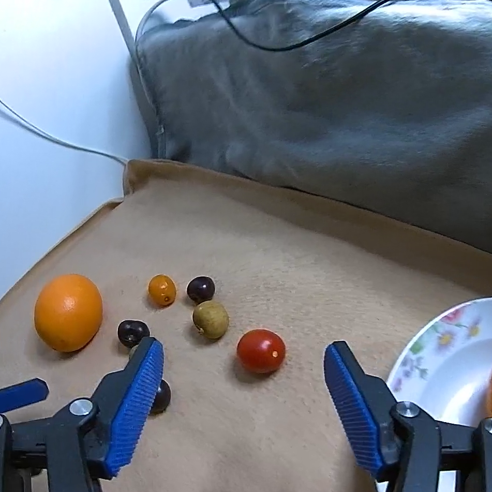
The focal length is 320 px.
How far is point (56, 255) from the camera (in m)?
0.374
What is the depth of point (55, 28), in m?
0.252
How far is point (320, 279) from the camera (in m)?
0.252
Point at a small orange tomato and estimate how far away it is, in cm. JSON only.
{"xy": [162, 291], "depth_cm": 27.0}
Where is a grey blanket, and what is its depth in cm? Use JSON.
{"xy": [393, 93], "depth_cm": 17.8}
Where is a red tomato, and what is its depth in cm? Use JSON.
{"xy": [262, 350], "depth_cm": 20.1}
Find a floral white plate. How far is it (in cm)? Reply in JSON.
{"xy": [445, 352], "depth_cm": 16.7}
